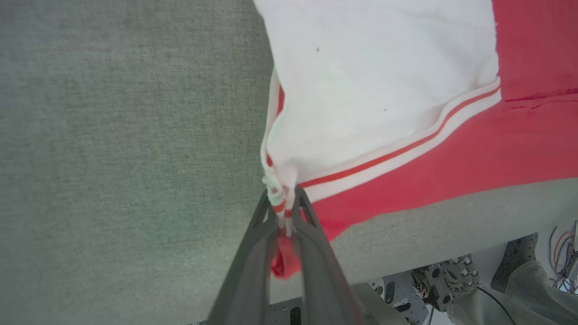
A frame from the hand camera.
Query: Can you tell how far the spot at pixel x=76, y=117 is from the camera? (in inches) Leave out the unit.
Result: 4.0
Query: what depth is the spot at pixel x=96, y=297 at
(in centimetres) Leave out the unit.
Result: 12.8
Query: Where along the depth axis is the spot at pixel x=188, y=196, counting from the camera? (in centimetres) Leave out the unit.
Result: 12.5
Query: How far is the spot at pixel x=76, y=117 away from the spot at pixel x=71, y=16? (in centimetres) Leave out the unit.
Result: 4.5
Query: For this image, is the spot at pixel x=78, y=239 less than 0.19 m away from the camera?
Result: Yep
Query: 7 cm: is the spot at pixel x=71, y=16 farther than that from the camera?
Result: Yep
